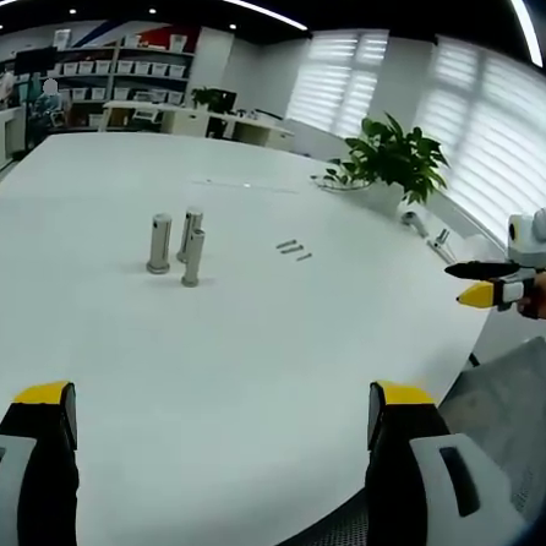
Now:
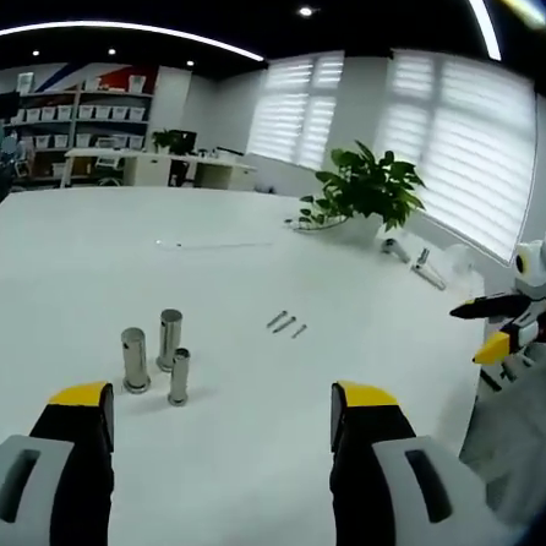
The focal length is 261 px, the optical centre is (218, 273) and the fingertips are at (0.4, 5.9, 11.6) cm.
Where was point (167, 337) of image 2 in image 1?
[189, 229]
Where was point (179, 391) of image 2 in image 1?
[191, 273]
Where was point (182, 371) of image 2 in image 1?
[195, 253]
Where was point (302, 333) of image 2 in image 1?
[307, 259]
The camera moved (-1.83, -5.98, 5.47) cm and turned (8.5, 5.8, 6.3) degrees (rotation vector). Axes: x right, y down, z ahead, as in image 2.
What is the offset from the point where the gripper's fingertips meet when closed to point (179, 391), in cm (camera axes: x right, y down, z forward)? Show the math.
Match in image 1: (191, 273)
Lens distortion: too large to triangulate
Depth ≈ 20.7 cm
Right of the camera ≈ -3.4 cm
Down from the camera ≈ 10.1 cm
From the fingertips = (right, down, depth) − fingertips = (-3.4, 10.1, 20.7) − (0.4, 5.9, 11.6) = (-3.8, 4.2, 9.1) cm
If I closed now, would that point be between the fingertips? no
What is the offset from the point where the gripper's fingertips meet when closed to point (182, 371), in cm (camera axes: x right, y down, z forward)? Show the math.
Match in image 1: (195, 253)
Lens distortion: too large to triangulate
Depth ≈ 19.3 cm
Right of the camera ≈ -2.8 cm
Down from the camera ≈ 7.7 cm
From the fingertips = (right, down, depth) − fingertips = (-2.8, 7.7, 19.3) − (0.4, 5.9, 11.6) = (-3.2, 1.8, 7.7) cm
If I closed now, would that point be between the fingertips? no
